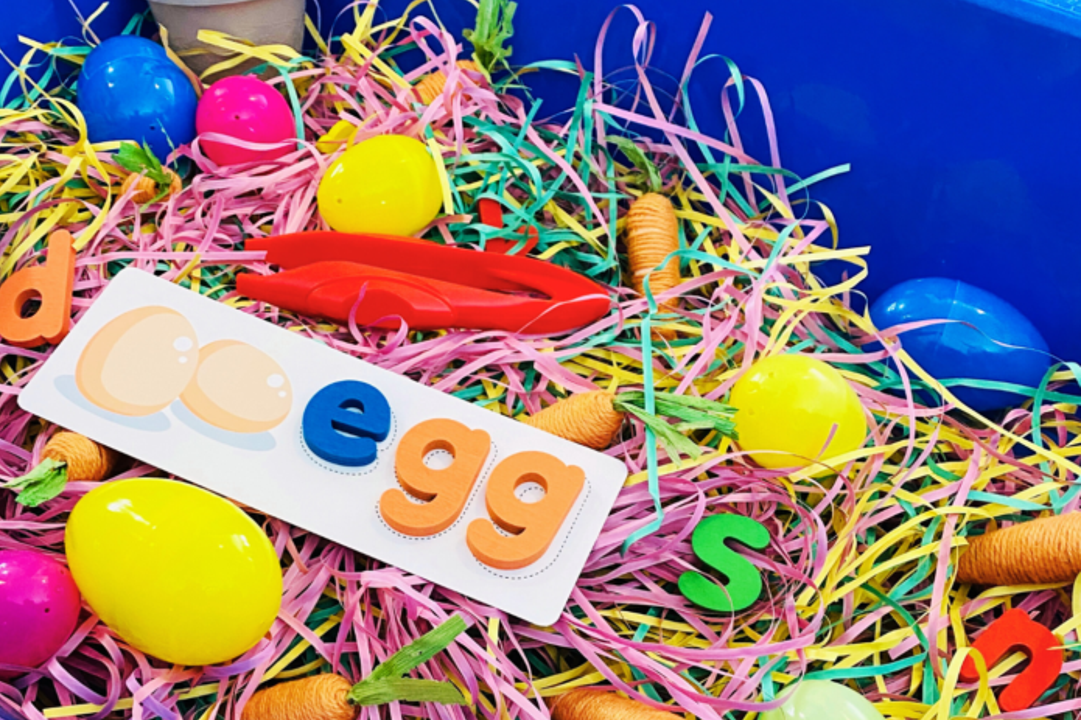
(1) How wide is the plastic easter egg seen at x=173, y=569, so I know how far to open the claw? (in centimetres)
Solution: about 5.3 cm
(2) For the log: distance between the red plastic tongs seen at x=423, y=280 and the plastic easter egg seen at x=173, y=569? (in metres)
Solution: about 0.167 m
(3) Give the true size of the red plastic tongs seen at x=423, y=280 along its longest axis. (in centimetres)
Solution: about 13.6 cm
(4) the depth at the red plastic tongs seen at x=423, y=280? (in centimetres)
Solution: about 58.9 cm
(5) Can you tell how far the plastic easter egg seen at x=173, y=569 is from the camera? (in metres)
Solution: about 0.480 m
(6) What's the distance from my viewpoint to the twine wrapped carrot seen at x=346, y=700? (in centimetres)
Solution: about 48.8 cm
